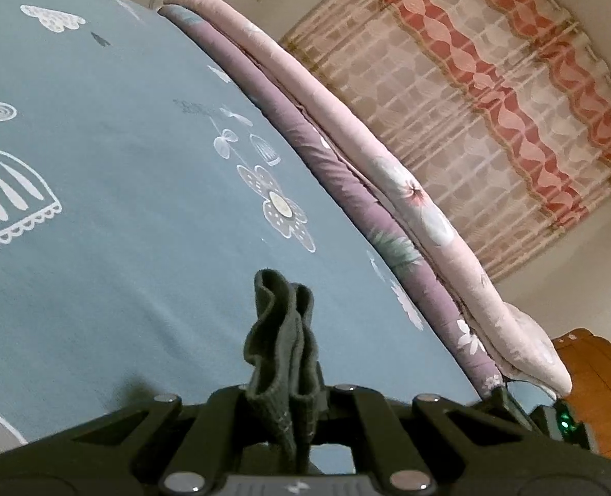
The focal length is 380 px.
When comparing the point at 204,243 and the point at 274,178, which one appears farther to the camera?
the point at 274,178

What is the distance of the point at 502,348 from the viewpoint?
1070 millimetres

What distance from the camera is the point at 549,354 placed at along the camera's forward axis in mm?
1106

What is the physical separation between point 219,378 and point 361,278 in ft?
1.698

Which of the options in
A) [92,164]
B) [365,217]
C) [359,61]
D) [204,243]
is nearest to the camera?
[92,164]

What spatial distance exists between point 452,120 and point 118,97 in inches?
91.69

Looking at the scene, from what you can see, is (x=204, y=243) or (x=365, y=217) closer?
(x=204, y=243)

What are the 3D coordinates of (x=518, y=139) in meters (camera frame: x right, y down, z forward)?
(1.424, -0.755, 2.227)

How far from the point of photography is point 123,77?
1.401ft

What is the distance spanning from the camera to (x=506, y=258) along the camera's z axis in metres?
2.417

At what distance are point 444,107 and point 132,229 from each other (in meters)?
2.426

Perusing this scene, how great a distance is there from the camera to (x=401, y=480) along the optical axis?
0.188ft

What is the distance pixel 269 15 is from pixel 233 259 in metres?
2.428

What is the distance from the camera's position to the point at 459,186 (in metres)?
2.395

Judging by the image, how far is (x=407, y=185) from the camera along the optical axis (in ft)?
3.409

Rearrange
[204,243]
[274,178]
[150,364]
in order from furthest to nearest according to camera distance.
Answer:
[274,178], [204,243], [150,364]

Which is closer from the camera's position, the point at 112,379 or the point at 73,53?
the point at 112,379

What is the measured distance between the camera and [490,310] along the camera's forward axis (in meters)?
1.055

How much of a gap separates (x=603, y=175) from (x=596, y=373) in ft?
5.274

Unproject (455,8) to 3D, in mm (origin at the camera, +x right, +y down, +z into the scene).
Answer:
(1000, -1617, 2067)

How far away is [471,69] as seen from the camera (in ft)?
7.101

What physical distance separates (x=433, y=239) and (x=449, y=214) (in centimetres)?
155.9

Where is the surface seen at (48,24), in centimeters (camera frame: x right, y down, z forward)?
(-32.0, -29.2, 34.4)
